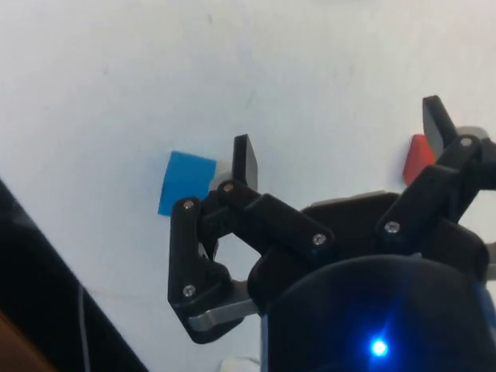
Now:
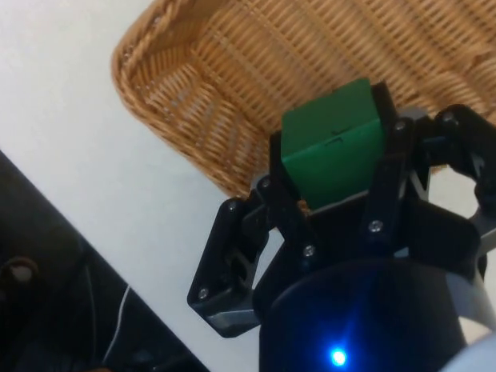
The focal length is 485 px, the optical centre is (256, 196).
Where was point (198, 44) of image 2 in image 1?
out of view
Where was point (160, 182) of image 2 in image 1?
out of view
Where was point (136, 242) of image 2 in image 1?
out of view
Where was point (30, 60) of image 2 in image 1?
out of view
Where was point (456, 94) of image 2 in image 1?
out of view
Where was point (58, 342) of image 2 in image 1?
out of view
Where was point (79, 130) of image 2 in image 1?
out of view
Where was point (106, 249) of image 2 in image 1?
out of view
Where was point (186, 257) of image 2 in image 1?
out of view
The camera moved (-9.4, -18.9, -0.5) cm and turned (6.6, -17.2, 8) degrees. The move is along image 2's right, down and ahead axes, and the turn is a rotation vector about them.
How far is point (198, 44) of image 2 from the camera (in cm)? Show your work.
Same point in image 1: out of view, so can't triangulate
Depth by eye: about 33.7 cm
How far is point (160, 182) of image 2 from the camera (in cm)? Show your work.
Same point in image 1: out of view, so can't triangulate
Depth by eye: about 43.3 cm
